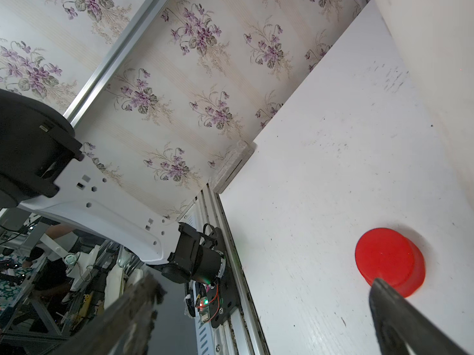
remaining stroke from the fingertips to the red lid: 11.6 centimetres.
